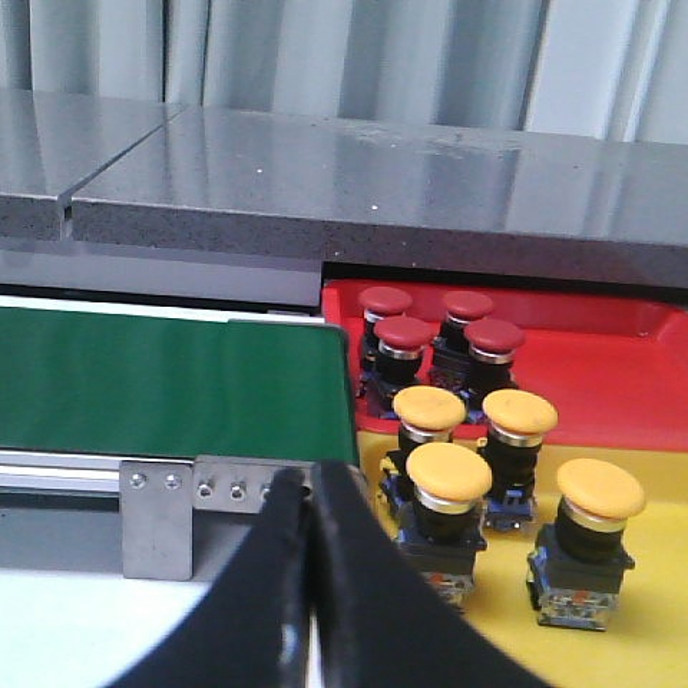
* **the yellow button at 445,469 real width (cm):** 3.7
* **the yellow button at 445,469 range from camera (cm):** 31.7
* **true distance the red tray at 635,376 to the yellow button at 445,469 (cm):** 33.4
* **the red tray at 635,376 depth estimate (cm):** 57.8
